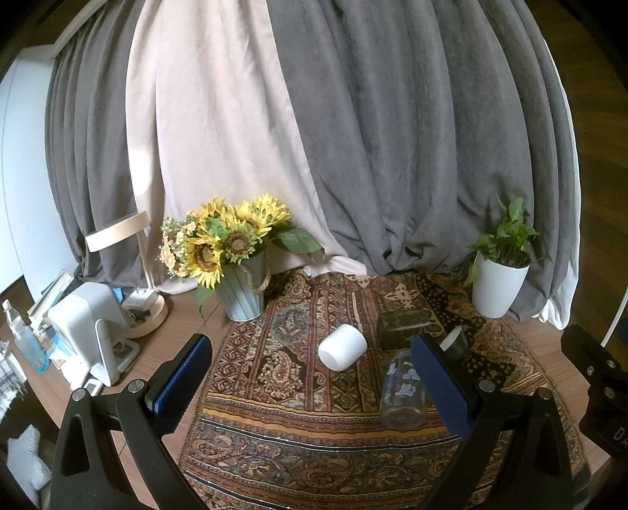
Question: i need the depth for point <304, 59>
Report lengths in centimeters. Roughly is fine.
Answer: 38 cm

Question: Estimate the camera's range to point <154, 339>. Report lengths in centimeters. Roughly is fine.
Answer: 49 cm

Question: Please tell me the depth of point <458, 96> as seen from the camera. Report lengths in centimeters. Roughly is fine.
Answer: 38 cm

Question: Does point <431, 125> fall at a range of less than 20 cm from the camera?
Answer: no

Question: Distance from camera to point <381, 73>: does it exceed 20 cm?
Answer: yes

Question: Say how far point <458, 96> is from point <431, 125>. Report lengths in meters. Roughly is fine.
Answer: 0.15 m

